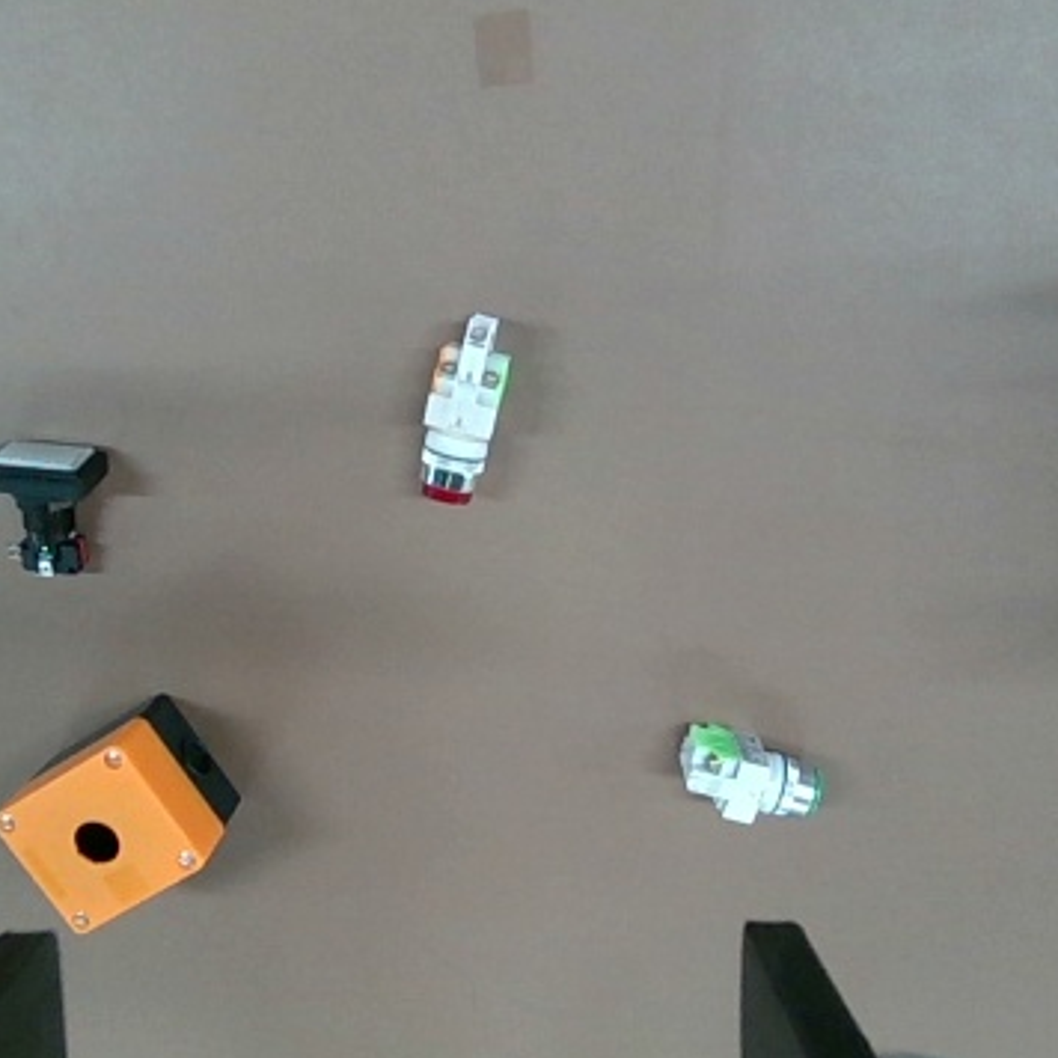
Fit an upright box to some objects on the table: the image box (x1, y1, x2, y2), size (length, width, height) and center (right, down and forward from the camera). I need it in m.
1. white cylindrical connector: [422, 315, 508, 505], [0.083, 0.031, 0.033], [-0.028, -0.054, 0.509] m
2. white cylindrical connector: [681, 722, 823, 823], [0.066, 0.031, 0.036], [0.103, 0.114, 0.548] m
3. black plastic part: [143, 695, 241, 823], [0.066, 0.012, 0.017], [-0.165, 0.112, 0.567] m

